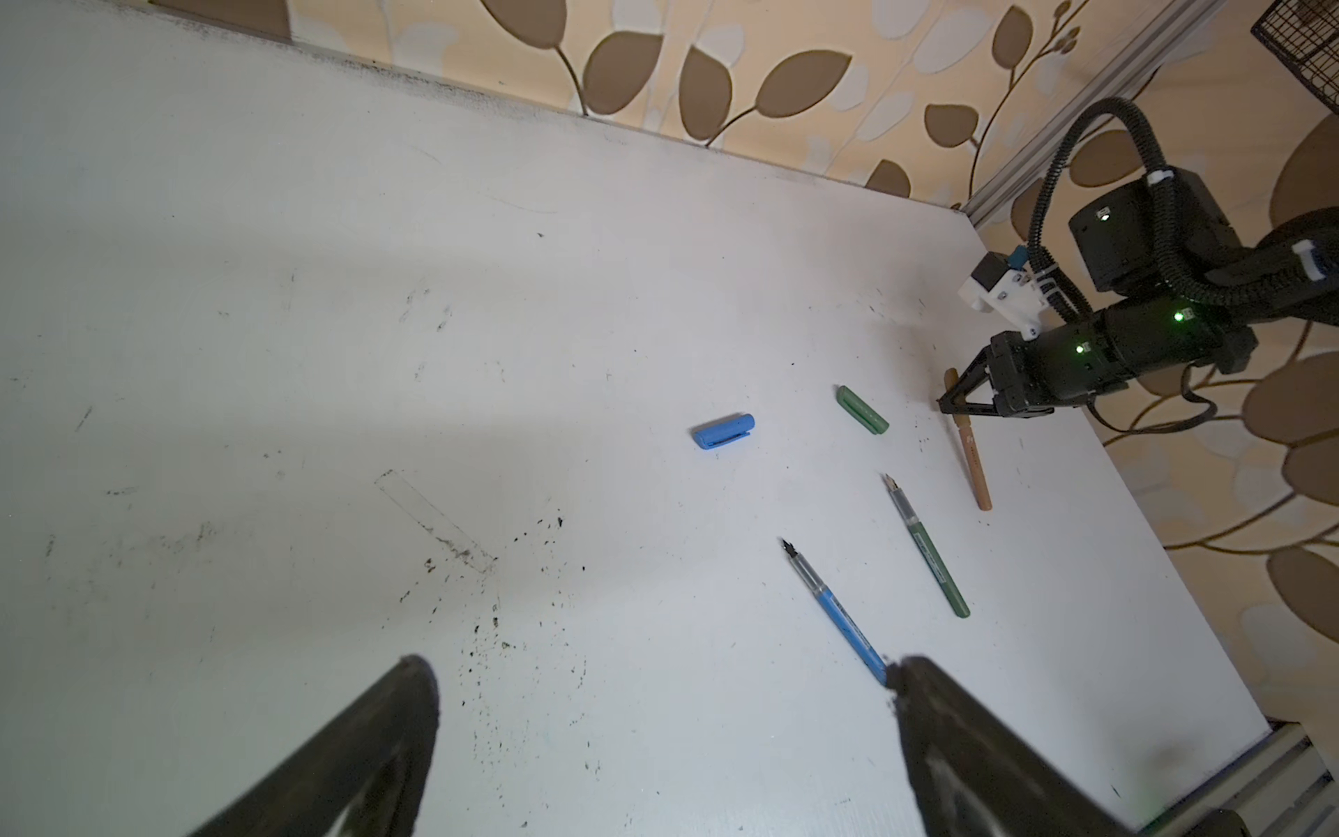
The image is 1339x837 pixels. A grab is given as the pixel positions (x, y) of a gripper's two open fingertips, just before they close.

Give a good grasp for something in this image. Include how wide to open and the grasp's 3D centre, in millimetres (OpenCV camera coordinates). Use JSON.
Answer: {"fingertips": [[683, 449], [757, 418]], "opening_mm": 82, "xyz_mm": [45, 13, 392]}

